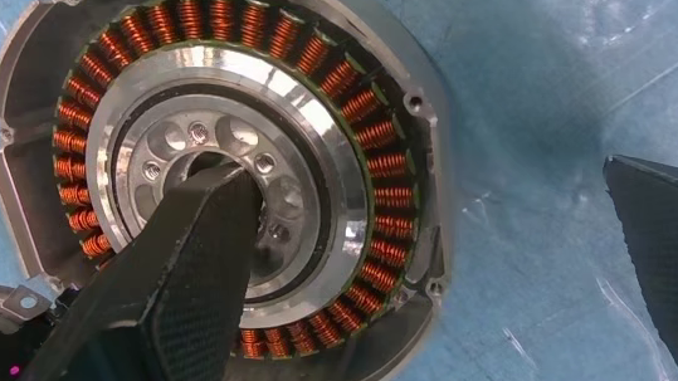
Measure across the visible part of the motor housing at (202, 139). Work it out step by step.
Real size ≈ 9.6 cm
Edge pixels: (25, 12), (438, 308)
Size in the image = √((438 − 25)² + (308 − 12)²) = 508 px
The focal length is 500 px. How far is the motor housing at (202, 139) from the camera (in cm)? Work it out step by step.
Depth = focal length × real size / size in the image = 500 × 9.6 / 508 = 9.4 cm
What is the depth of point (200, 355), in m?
0.069
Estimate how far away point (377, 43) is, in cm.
8.7
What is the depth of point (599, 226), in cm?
11.4
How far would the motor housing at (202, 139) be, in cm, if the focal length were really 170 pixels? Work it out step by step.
Depth = focal length × real size / size in the image = 170 × 9.6 / 508 = 3.2 cm
